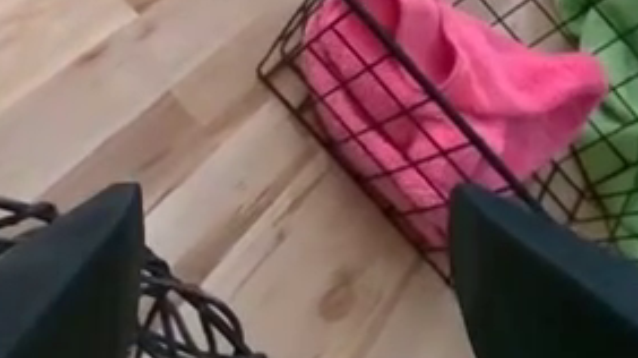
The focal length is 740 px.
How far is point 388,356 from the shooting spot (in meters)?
0.437

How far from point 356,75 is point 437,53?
48 mm

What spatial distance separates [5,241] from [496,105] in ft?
0.912

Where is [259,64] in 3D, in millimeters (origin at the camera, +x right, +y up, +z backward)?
(-38, 71, -448)

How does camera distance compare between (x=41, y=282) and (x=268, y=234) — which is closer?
(x=41, y=282)

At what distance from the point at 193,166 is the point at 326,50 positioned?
0.108m

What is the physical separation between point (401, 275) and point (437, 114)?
0.104 metres

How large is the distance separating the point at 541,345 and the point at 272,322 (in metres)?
0.325

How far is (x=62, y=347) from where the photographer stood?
2.76 inches

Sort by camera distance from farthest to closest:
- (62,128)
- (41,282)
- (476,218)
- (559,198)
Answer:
(559,198)
(62,128)
(476,218)
(41,282)

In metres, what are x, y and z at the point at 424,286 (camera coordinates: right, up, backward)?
(0.062, -0.064, -0.466)

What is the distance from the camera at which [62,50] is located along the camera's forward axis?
379 millimetres

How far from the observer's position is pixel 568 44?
627 millimetres

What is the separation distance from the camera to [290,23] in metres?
0.471

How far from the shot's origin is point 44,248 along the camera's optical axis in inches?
3.12

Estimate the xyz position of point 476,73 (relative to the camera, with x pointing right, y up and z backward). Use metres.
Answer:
(0.088, 0.060, -0.421)

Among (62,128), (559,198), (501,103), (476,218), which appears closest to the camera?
(476,218)

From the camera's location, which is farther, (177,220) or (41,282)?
(177,220)

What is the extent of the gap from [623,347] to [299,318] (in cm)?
34.7

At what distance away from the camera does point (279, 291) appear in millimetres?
410

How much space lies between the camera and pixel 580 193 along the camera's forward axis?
1.909ft

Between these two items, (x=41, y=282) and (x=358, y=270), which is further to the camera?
(x=358, y=270)

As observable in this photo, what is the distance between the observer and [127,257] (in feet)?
0.307
